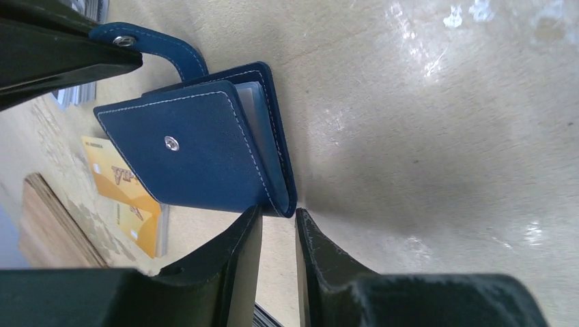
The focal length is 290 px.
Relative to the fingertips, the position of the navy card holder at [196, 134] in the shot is higher.
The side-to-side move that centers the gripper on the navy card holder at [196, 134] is 1.5 inches to the left.
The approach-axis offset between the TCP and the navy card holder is 0.9 inches.
